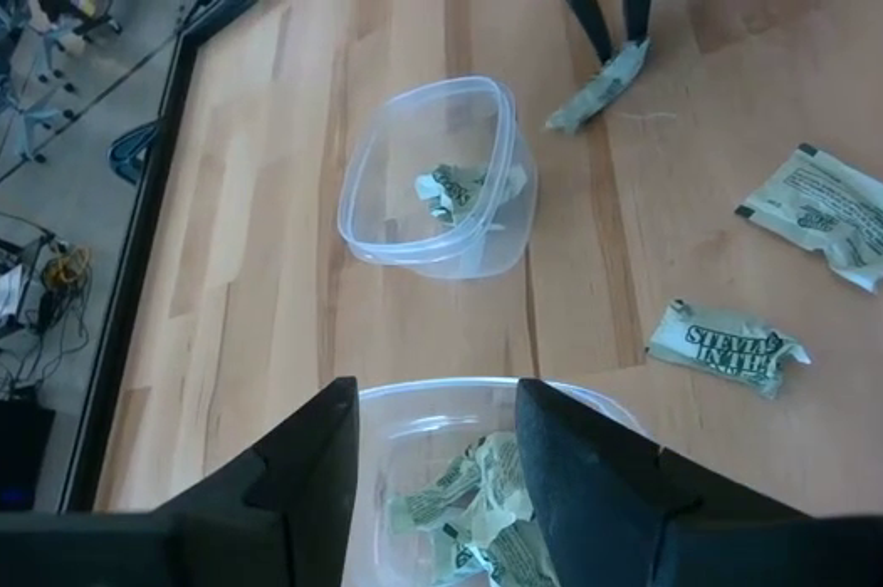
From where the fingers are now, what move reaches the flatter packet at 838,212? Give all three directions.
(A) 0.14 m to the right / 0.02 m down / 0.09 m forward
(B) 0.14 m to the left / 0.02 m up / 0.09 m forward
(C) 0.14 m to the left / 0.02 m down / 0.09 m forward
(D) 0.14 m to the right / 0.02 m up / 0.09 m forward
(D) 0.14 m to the right / 0.02 m up / 0.09 m forward
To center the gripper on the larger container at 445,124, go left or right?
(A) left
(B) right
(B) right
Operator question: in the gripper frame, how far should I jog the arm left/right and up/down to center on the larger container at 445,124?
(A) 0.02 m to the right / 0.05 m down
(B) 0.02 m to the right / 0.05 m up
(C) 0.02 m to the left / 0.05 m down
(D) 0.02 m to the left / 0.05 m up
(B) 0.02 m to the right / 0.05 m up
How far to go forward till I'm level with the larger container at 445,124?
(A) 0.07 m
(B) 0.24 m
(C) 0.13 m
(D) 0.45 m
(B) 0.24 m
